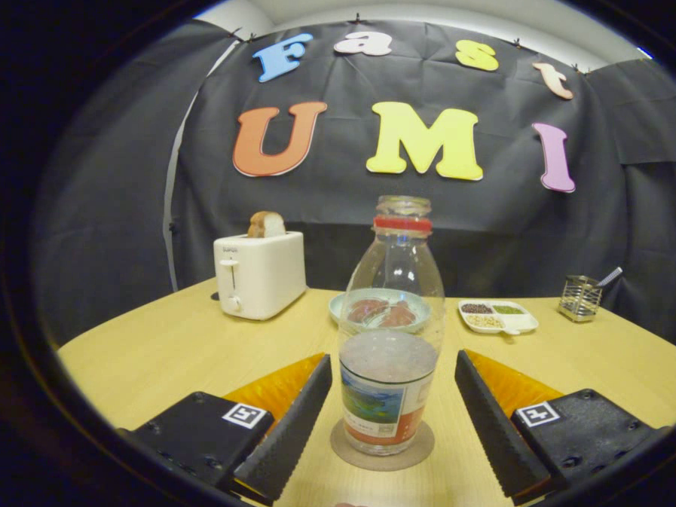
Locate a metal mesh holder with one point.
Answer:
[579,297]

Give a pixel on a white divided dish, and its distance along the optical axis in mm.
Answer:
[498, 317], 400 mm

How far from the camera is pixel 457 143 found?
604mm

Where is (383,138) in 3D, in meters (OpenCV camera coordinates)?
(0.118, -0.398, 0.648)

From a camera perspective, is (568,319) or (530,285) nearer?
(568,319)

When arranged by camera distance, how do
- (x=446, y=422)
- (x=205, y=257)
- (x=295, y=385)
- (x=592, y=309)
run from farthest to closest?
(x=205, y=257) > (x=592, y=309) > (x=446, y=422) > (x=295, y=385)

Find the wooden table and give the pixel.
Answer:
(151,352)

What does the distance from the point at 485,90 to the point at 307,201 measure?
0.79 metres

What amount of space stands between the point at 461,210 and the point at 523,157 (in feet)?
1.06

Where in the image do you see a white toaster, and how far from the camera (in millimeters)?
[258, 273], 432 millimeters

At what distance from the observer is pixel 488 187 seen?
1.948ft

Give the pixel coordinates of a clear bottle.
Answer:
(391,322)

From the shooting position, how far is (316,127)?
2.221 ft

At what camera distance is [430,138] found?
2.037 ft

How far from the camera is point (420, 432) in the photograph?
162 millimetres

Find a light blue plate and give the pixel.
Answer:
[344, 303]

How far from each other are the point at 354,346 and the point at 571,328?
20.66 inches

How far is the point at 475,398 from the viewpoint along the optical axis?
88 mm

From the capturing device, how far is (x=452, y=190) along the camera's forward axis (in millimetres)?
621

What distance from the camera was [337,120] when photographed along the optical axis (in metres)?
0.66

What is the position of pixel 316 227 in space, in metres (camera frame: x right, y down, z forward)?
(-0.065, -0.087, 0.700)

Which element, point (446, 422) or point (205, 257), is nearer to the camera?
point (446, 422)

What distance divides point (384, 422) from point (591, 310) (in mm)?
628
